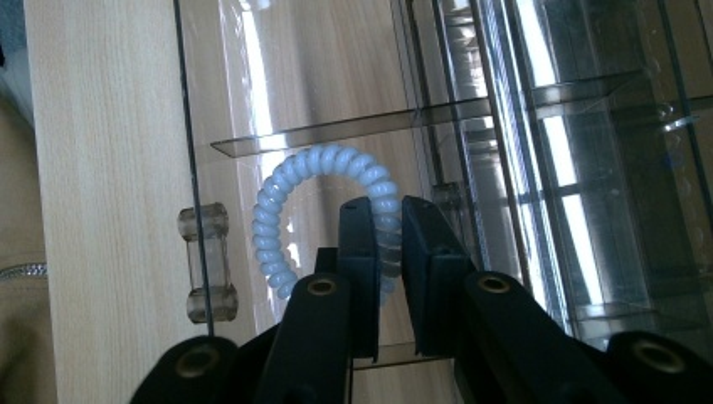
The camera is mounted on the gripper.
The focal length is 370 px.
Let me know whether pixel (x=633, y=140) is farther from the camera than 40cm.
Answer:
Nope.
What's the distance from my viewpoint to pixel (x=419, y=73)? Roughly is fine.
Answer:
Roughly 20cm.
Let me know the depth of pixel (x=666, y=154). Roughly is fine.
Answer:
Roughly 19cm.
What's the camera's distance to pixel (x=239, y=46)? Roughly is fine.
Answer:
Roughly 20cm.
